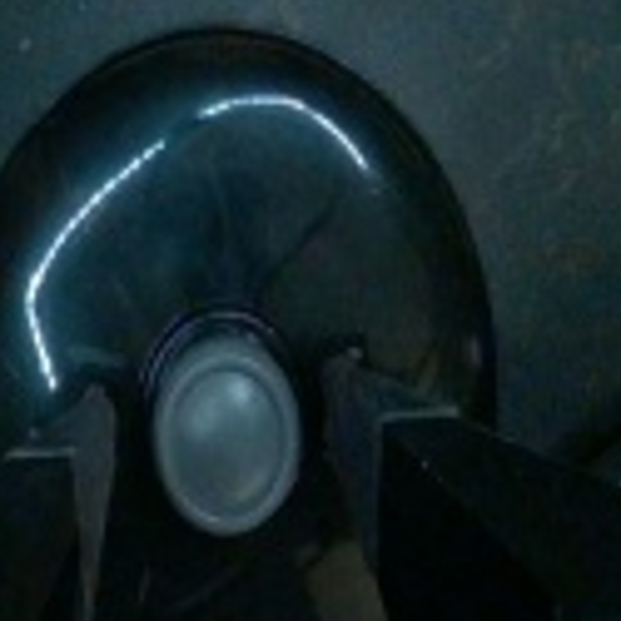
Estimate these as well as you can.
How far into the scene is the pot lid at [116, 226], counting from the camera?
About 14.4 cm
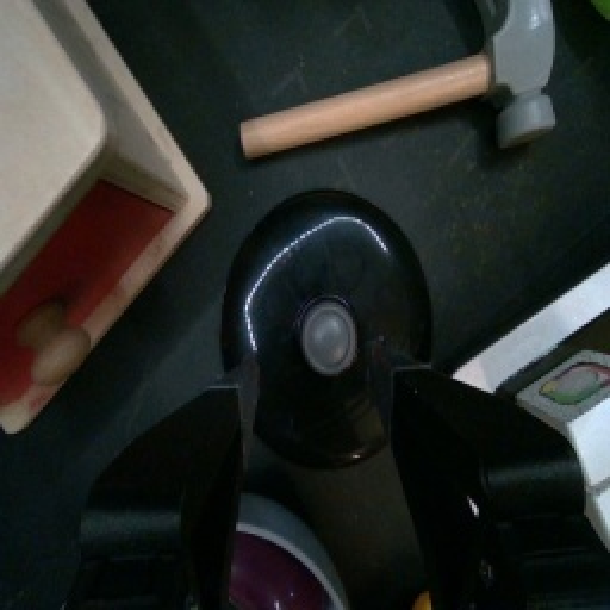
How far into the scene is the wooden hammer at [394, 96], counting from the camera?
About 18.8 cm
